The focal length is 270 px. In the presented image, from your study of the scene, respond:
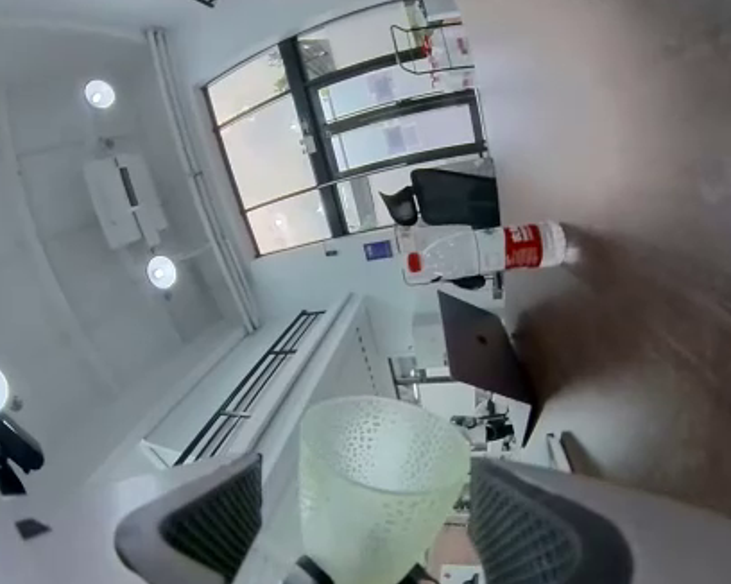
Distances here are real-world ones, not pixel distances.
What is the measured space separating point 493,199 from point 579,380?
1.156m

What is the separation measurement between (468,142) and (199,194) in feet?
14.823

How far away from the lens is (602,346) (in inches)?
9.42

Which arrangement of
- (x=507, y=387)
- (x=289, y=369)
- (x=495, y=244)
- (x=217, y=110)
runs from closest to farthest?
1. (x=495, y=244)
2. (x=507, y=387)
3. (x=289, y=369)
4. (x=217, y=110)

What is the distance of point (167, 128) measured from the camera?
386.6cm

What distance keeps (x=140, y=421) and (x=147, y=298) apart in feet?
6.985

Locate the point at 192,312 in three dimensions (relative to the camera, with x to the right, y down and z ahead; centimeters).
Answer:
(-353.9, 35.3, 497.1)

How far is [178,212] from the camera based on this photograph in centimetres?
448.2

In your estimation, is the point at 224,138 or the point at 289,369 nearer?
the point at 289,369

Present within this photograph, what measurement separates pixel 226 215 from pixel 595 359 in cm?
550.1

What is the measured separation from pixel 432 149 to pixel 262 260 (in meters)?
3.572

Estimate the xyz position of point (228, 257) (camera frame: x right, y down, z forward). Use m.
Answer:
(-2.624, -0.714, 4.893)

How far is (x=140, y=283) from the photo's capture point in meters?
3.947

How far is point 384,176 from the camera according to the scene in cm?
417.8

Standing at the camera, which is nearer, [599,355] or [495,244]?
[599,355]

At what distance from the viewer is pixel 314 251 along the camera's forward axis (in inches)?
185.42

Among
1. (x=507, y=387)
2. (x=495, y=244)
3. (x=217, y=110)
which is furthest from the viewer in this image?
(x=217, y=110)

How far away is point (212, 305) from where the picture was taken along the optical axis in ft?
18.046

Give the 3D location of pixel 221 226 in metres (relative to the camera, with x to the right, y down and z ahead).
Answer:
(-2.723, -1.291, 4.780)

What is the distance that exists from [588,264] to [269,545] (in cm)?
283.6

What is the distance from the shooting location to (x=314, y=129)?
407.9 centimetres

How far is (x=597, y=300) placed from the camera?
250 mm

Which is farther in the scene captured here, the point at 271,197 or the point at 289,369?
the point at 271,197
